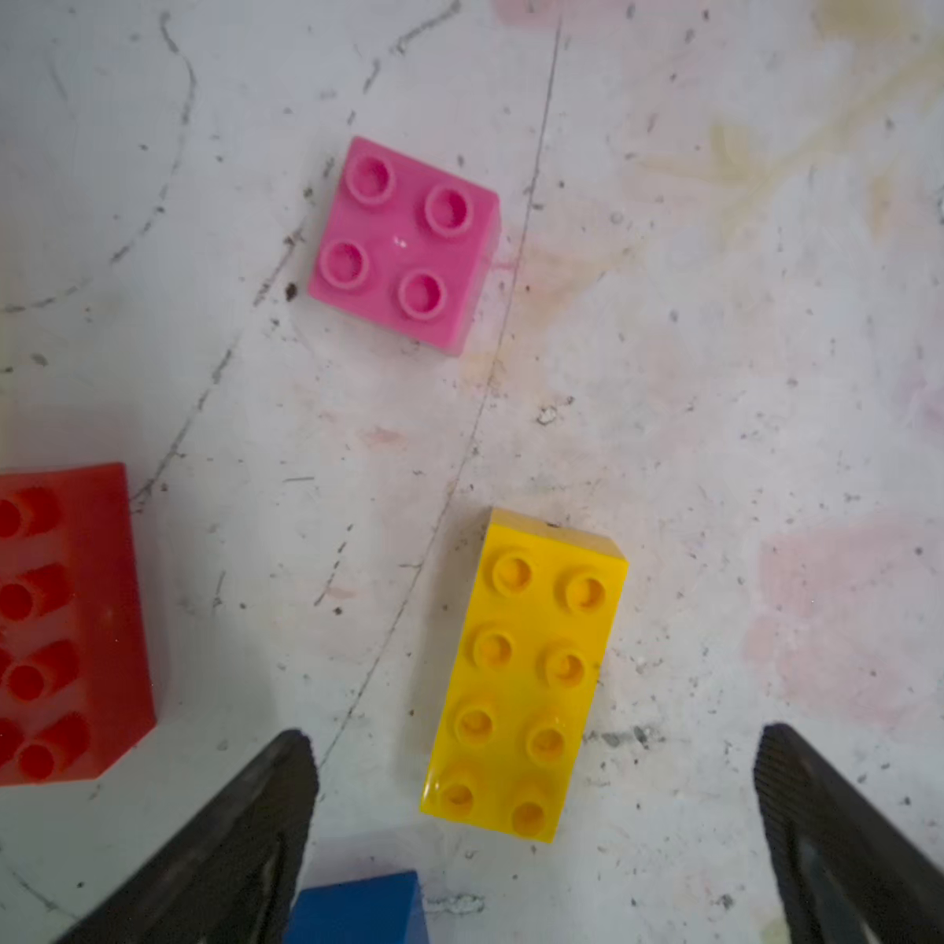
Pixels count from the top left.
A pointer held at the pink square brick at (405, 245) should indicate the red oblong brick at (29, 621). Which way in the image does it aim horizontally, left or right?
Answer:
left
If a person has spotted the red oblong brick at (29, 621), is looking rightward in the picture the right advice for finding the pink square brick at (405, 245)?
Answer:
yes
